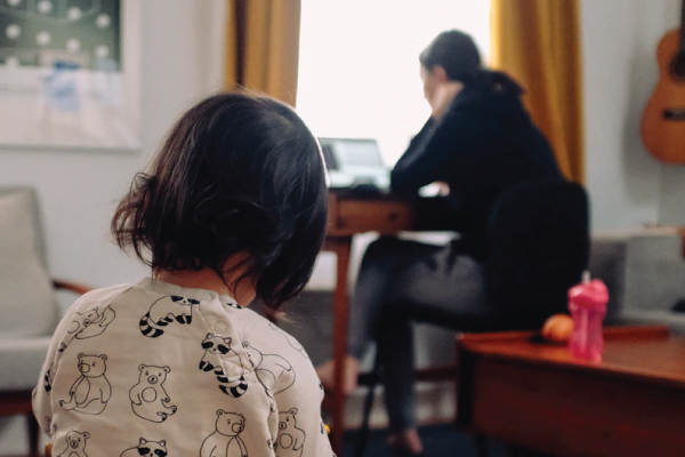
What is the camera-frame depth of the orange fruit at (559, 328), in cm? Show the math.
Opposite edges: (541, 328), (573, 328)
Actual span parallel to the image plane ≈ 7.2 cm
Apparent span = 573 − 541 = 32 px
Focal length ≈ 660 px
Depth = focal length × actual span / apparent span = 660 × 7.2 / 32 = 148.5 cm
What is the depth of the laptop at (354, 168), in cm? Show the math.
Opposite edges: (326, 168), (388, 168)
Actual span parallel to the image plane ≈ 21.0 cm
Apparent span = 388 − 326 = 62 px
Depth = focal length × actual span / apparent span = 660 × 21.0 / 62 = 223.5 cm
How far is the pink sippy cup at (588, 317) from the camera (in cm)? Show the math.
Opposite edges: (589, 272), (578, 359)
Actual span parallel to the image plane ≈ 17.8 cm
Apparent span = √((589 − 578)² + (359 − 272)²) = 88 px
Depth = focal length × actual span / apparent span = 660 × 17.8 / 88 = 133.5 cm
